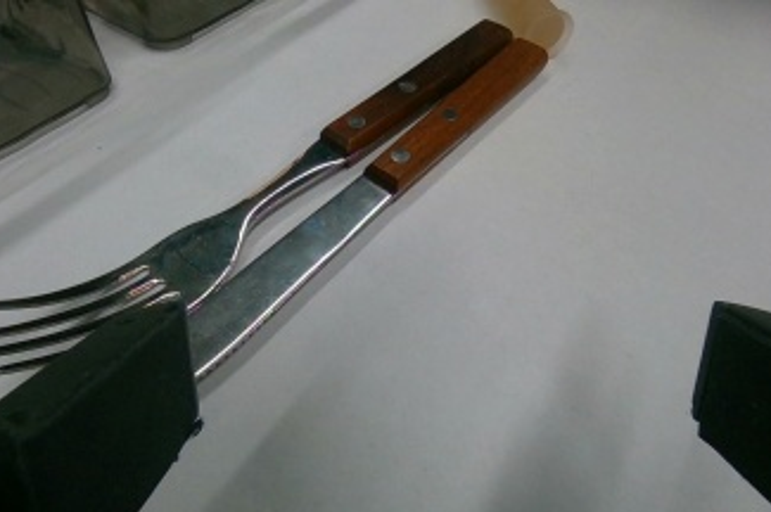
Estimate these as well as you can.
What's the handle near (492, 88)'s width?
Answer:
0.5 inches
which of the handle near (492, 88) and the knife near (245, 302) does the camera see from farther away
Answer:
the handle
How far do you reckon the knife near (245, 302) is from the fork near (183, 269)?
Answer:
0.8 inches
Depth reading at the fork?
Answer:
5.3 inches
